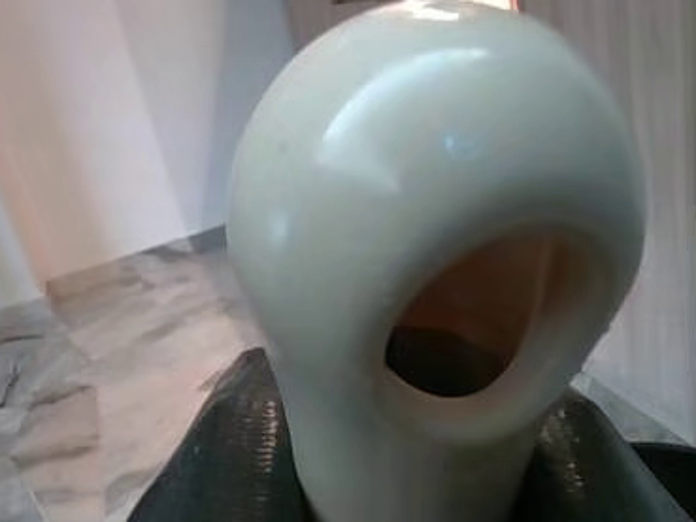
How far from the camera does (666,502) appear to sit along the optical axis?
0.075 metres

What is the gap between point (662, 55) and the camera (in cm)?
104.5

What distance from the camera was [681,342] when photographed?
1182mm

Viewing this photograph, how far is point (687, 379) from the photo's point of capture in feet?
3.913

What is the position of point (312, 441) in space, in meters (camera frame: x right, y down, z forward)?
(-0.003, 0.015, 0.062)

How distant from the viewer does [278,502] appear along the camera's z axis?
0.065 m

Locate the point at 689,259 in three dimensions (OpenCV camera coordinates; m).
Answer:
(0.484, -0.001, 1.107)

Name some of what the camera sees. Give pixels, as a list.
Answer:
- brush [427, 308]

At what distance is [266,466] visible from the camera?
0.065 m

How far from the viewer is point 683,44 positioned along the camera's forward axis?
1.006 meters

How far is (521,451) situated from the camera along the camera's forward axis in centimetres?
6.1
